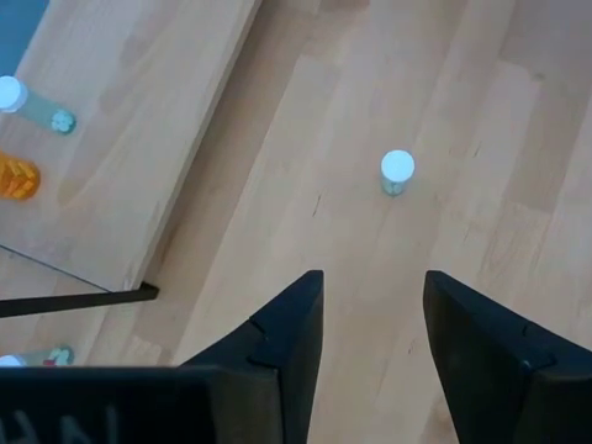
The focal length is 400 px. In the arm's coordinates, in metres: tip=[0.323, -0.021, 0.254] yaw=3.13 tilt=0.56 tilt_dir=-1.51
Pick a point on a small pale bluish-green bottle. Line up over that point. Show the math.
Small pale bluish-green bottle: at (14, 99)
Spot straight below the gripper: (361, 308)
Offset right in the picture ≈ -0.269 m
Offset up in the picture ≈ 0.158 m
Picture right, in the arm's axes = (cos(yaw), sin(yaw)) = (cos(3.13), sin(3.13)) = (-1.000, 0.012)
Picture up, in the arm's axes = (-sin(yaw), cos(yaw)) = (-0.012, -1.000)
Move = offset right × picture right + offset up × picture up = -0.269 × (-1.000, 0.012) + 0.158 × (-0.012, -1.000) = (0.267, -0.161) m
Goal = tip + move = (0.323, -0.021) + (0.267, -0.161) = (0.590, -0.182) m
Distance to move = √(0.267² + (-0.161)²) = 0.312 m
Lined up before moving (within 0.02 m)? 0.312 ≥ 0.02, so no
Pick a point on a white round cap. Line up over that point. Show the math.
White round cap: at (397, 160)
Spot straight below the gripper: (361, 308)
Offset right in the picture ≈ 0.031 m
Offset up in the picture ≈ 0.116 m
Picture right, in the arm's axes = (cos(yaw), sin(yaw)) = (cos(3.13), sin(3.13)) = (-1.000, 0.012)
Picture up, in the arm's axes = (-sin(yaw), cos(yaw)) = (-0.012, -1.000)
Move = offset right × picture right + offset up × picture up = 0.031 × (-1.000, 0.012) + 0.116 × (-0.012, -1.000) = (-0.032, -0.116) m
Goal = tip + move = (0.323, -0.021) + (-0.032, -0.116) = (0.291, -0.137) m
Distance to move = √((-0.032)² + (-0.116)²) = 0.120 m
Lined up before moving (within 0.02 m)? 0.120 ≥ 0.02, so no
